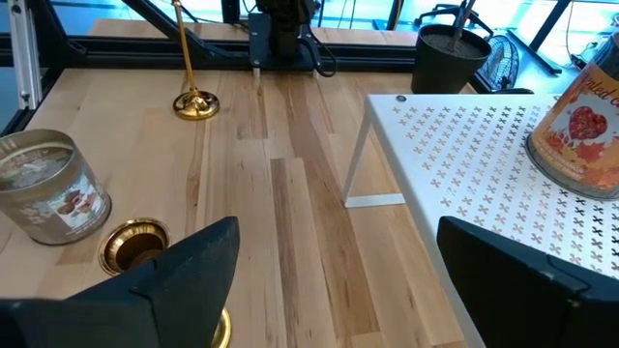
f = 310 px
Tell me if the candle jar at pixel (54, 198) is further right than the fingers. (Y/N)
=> N
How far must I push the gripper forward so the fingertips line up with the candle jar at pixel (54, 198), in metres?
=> 0.150
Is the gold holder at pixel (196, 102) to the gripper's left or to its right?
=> left
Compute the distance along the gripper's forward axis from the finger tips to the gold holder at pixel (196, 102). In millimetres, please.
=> 376
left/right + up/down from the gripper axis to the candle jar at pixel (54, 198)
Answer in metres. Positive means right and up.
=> -0.240, -0.060
